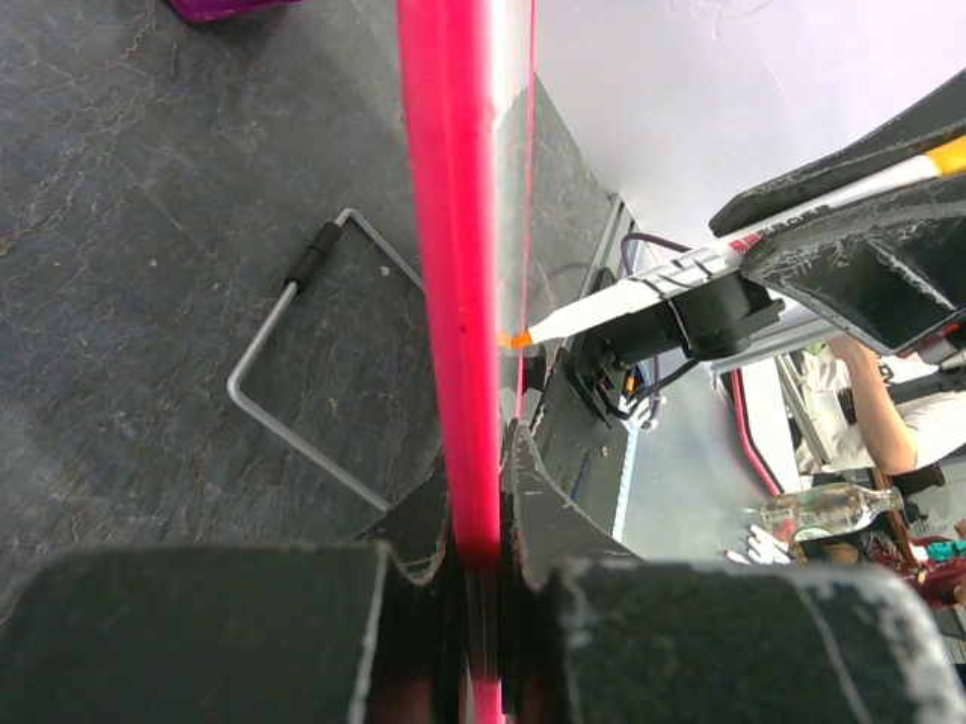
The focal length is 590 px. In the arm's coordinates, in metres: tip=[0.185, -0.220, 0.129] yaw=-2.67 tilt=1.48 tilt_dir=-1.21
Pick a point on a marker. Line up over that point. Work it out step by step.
Marker: pixel (710, 263)
Where the gripper would land: (227, 536)
Error right in the picture ≈ 0.032 m
Error up in the picture ≈ 0.048 m
Picture right, in the arm's axes = (cos(yaw), sin(yaw)) = (cos(-2.67), sin(-2.67)) = (-0.891, -0.454)
Picture up, in the arm's axes = (-sin(yaw), cos(yaw)) = (0.454, -0.891)
Move = error right × picture right + error up × picture up = 0.032 × (-0.891, -0.454) + 0.048 × (0.454, -0.891) = (-0.007, -0.057) m
Goal = tip + move = (0.185, -0.220) + (-0.007, -0.057) = (0.178, -0.277) m
Distance to move = √((-0.007)² + (-0.057)²) = 0.057 m
Lined up before moving (within 0.02 m)? 0.057 ≥ 0.02, so no
